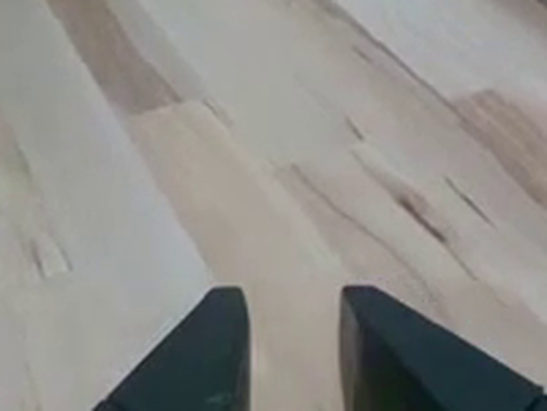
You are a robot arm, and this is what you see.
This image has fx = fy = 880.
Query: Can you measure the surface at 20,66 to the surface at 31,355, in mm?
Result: Approx. 179 millimetres.
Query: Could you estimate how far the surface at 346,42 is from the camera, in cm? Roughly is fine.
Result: Approx. 42 centimetres.
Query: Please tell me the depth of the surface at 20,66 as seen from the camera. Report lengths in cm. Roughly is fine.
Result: Approx. 42 centimetres.
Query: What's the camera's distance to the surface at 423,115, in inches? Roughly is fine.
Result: Approx. 15 inches.
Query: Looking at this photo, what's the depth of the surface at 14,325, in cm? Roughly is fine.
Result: Approx. 30 centimetres.
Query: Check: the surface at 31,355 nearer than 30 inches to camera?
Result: Yes.
